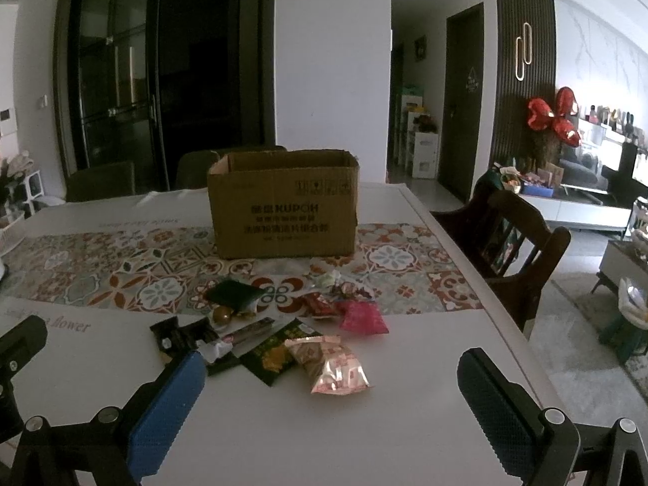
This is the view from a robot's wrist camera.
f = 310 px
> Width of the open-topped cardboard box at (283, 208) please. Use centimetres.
About 22.6 centimetres.
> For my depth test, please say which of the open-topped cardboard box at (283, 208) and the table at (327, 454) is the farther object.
The open-topped cardboard box.
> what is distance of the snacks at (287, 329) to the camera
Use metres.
About 0.341 metres.
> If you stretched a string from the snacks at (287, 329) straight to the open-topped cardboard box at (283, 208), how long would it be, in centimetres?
About 19.3 centimetres.
